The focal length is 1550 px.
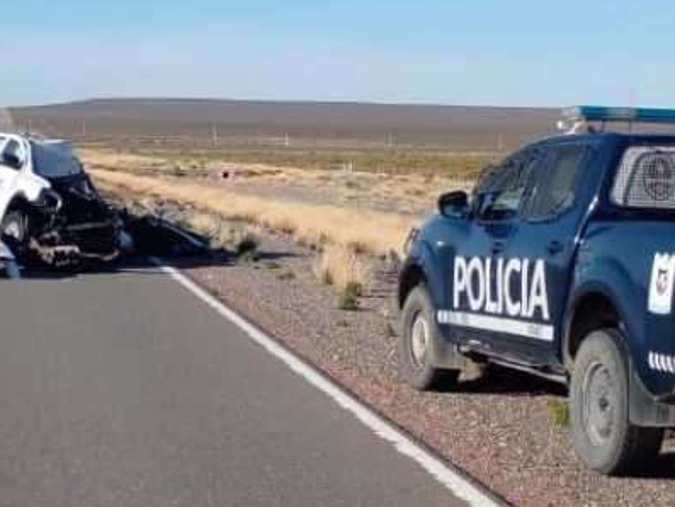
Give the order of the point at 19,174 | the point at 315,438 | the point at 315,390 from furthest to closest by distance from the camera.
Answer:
the point at 19,174, the point at 315,390, the point at 315,438

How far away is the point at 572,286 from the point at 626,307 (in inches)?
29.8

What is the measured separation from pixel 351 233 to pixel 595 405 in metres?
20.8

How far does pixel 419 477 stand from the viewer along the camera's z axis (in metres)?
8.05

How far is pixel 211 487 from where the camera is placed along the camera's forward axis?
7.65 meters

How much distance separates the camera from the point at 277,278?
69.6ft

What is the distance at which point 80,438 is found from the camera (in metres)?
8.86

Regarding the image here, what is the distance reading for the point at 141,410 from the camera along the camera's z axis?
9824 mm

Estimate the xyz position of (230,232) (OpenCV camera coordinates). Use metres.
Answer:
(-2.09, -0.41, 30.11)

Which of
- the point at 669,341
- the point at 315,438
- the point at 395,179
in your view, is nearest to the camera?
the point at 669,341

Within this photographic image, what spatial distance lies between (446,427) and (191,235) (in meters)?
16.6

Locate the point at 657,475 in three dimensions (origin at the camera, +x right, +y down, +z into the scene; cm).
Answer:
(169, 117, 837)

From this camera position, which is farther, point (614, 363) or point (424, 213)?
point (424, 213)

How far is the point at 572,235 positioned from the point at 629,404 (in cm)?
121

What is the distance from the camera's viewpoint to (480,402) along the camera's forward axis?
1074 centimetres

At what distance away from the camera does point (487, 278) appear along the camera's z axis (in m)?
9.78

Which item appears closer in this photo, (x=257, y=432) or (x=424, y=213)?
(x=257, y=432)

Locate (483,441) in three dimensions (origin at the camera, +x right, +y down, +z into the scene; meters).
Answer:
(0.85, 1.10, 9.21)

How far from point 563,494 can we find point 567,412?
2202 mm

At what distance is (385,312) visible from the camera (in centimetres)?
1721

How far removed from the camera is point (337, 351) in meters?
13.3

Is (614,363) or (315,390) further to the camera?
(315,390)

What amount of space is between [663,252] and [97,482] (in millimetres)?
2984
